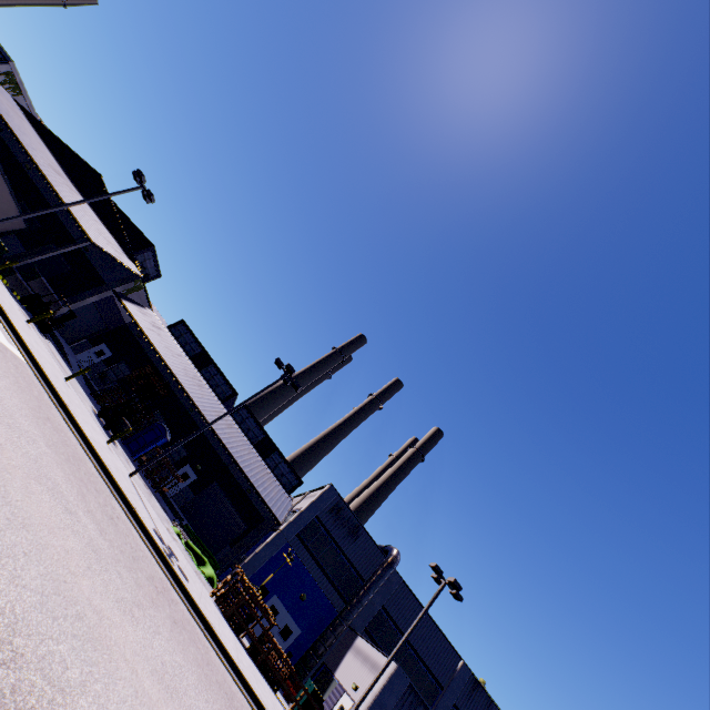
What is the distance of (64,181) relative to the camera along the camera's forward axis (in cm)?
3017

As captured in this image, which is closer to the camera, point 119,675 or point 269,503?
point 119,675

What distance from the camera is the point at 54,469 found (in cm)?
884

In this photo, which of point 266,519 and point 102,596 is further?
point 266,519

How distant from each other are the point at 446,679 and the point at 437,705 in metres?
1.58

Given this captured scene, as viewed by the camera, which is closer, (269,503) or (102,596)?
(102,596)

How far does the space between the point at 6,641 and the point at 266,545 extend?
2389cm

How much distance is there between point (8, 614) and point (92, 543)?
181 inches

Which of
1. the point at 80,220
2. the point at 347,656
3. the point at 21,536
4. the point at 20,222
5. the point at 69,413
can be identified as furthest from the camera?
the point at 20,222

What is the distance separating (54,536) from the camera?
255 inches

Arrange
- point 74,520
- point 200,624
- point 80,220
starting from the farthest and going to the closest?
1. point 80,220
2. point 200,624
3. point 74,520

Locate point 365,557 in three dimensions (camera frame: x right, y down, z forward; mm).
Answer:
(807, 15496, 27172)

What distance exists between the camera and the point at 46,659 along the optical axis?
4.19 metres

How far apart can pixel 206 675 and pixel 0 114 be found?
3891cm

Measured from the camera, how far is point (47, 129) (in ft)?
113

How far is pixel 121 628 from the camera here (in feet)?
21.7

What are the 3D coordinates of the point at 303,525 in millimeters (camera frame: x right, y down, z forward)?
(-3844, 12689, 26453)

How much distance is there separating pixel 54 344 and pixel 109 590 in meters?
27.1

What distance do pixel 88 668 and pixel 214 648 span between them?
9571mm

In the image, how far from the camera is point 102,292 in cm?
2973

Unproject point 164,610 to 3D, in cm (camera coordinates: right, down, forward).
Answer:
(-529, 711, 988)

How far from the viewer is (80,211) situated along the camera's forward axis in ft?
91.5

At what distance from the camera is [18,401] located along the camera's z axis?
967cm
